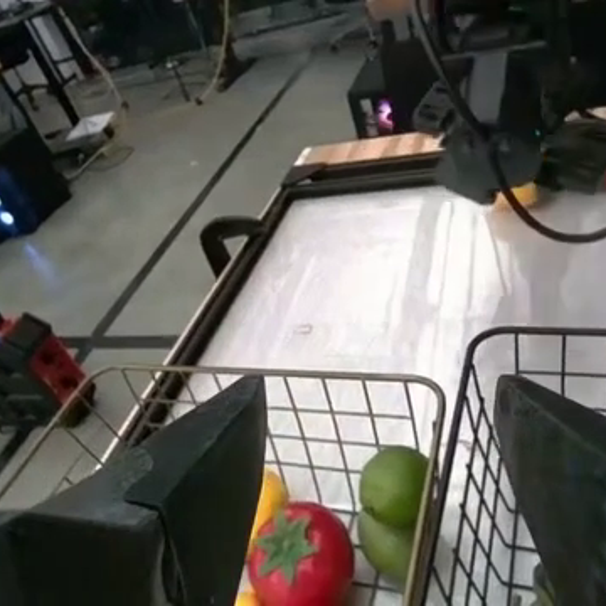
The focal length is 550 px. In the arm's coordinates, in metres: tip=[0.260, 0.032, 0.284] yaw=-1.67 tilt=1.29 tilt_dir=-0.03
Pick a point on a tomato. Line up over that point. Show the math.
Tomato: pixel (300, 563)
Spot straight below the gripper: below the picture
Gap right in the picture ≈ -0.083 m
Gap up in the picture ≈ 0.093 m
Picture right, in the arm's axes = (cos(yaw), sin(yaw)) = (cos(-1.67), sin(-1.67)) = (-0.099, -0.995)
Picture up, in the arm's axes = (-sin(yaw), cos(yaw)) = (0.995, -0.099)
Move = gap right × picture right + gap up × picture up = -0.083 × (-0.099, -0.995) + 0.093 × (0.995, -0.099) = (0.101, 0.073) m
New position = tip + move = (0.260, 0.032) + (0.101, 0.073) = (0.361, 0.105) m
Length of the move = √(0.101² + 0.073²) = 0.125 m
Lined up before moving (within 0.02 m)? 0.125 ≥ 0.02, so no
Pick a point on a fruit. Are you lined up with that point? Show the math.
Fruit: pixel (394, 472)
Spot straight below the gripper: below the picture
Gap right in the picture ≈ -0.020 m
Gap up in the picture ≈ 0.141 m
Picture right, in the arm's axes = (cos(yaw), sin(yaw)) = (cos(-1.67), sin(-1.67)) = (-0.099, -0.995)
Picture up, in the arm's axes = (-sin(yaw), cos(yaw)) = (0.995, -0.099)
Move = gap right × picture right + gap up × picture up = -0.020 × (-0.099, -0.995) + 0.141 × (0.995, -0.099) = (0.142, 0.006) m
New position = tip + move = (0.260, 0.032) + (0.142, 0.006) = (0.402, 0.038) m
Length of the move = √(0.142² + 0.006²) = 0.142 m
Lined up (within 0.02 m)? 0.142 ≥ 0.02, so no
